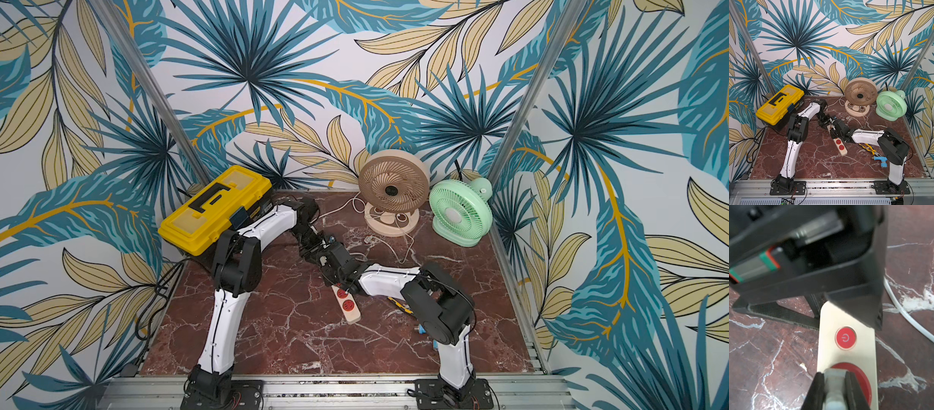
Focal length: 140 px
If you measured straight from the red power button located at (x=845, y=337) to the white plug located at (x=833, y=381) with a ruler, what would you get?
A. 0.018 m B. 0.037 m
B.

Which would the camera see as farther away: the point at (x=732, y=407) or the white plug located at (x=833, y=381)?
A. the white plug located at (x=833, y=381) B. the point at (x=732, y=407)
B.

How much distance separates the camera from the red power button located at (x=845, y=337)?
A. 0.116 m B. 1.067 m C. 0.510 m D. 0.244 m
A.

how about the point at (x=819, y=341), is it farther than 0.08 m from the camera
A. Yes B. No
A.

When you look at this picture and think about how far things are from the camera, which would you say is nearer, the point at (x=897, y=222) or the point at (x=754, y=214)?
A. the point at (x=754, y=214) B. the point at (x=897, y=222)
A.

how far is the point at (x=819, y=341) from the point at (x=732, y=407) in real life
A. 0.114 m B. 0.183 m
A.

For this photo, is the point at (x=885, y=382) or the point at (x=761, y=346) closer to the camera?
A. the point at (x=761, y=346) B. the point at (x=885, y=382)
B.

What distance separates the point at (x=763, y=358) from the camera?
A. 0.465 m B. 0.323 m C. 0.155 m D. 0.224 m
C.

